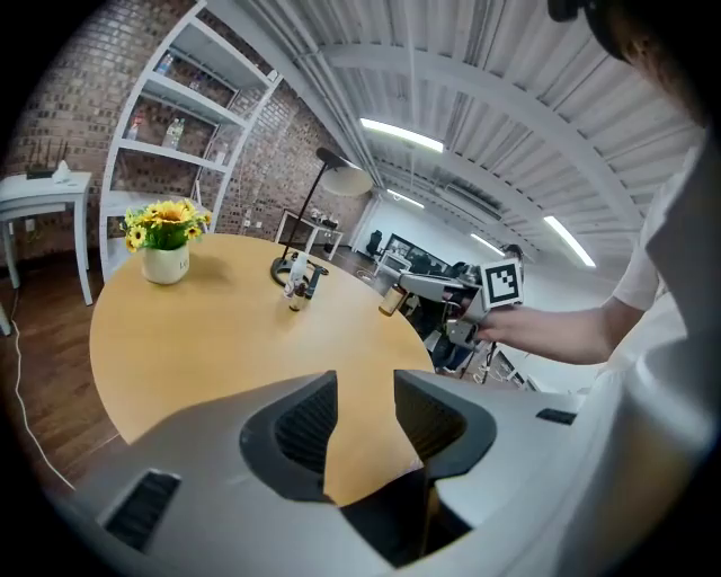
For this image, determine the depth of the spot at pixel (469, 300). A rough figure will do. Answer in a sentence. The spot at pixel (469, 300) sits 24cm from the camera.
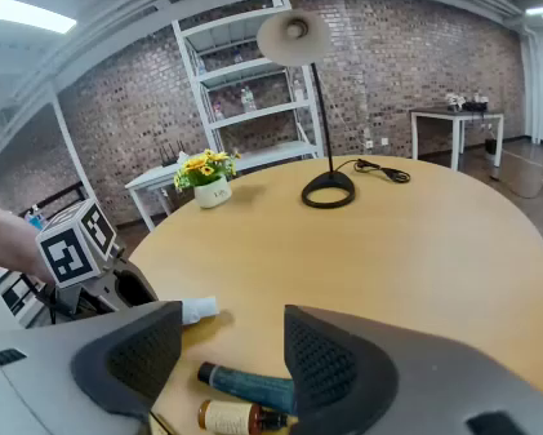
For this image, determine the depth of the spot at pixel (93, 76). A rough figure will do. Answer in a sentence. The spot at pixel (93, 76) sits 155cm from the camera.
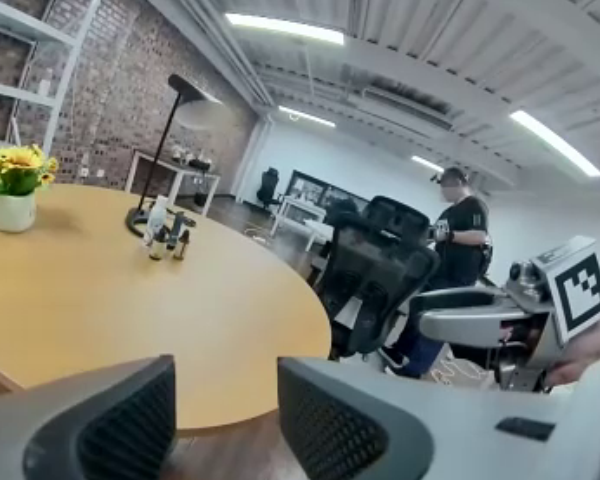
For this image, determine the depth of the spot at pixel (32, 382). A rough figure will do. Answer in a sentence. The spot at pixel (32, 382) sits 17cm from the camera.
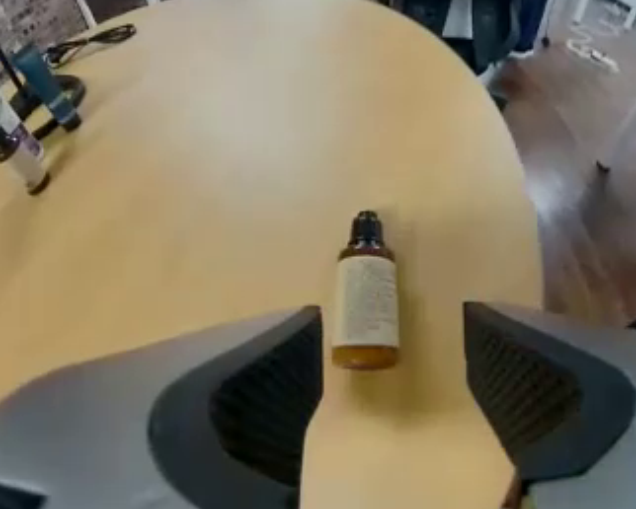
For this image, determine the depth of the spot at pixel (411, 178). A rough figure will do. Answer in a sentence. The spot at pixel (411, 178) sits 20cm from the camera.
